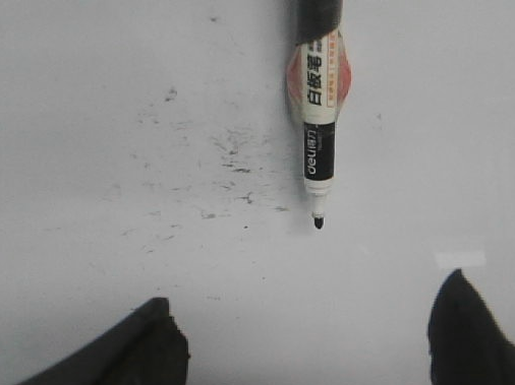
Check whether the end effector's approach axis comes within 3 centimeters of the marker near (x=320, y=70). no
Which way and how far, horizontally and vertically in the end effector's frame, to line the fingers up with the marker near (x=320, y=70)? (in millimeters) right by 7 millimeters, then up by 58 millimeters
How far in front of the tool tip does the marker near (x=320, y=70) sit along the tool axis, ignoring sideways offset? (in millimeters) 122 millimeters
